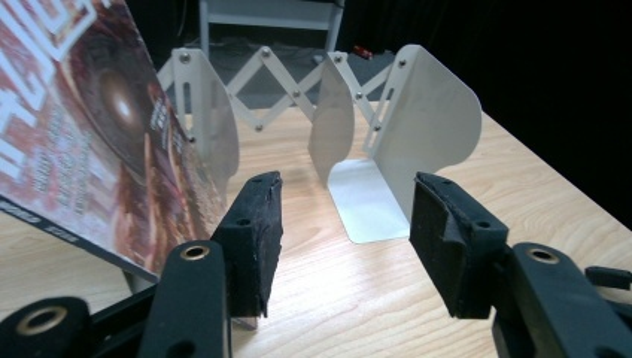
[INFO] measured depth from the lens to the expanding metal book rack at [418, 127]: 37.2 centimetres
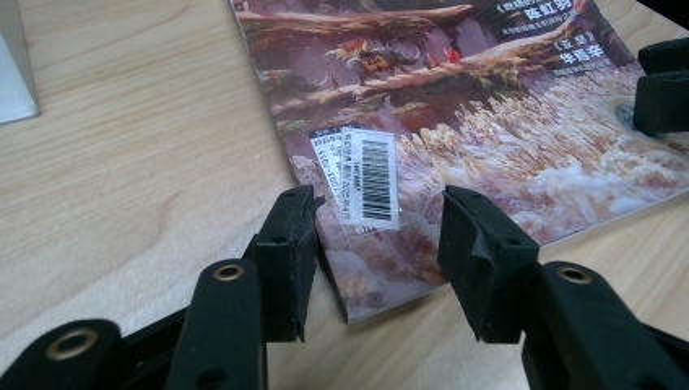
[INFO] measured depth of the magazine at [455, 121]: 14.2 centimetres
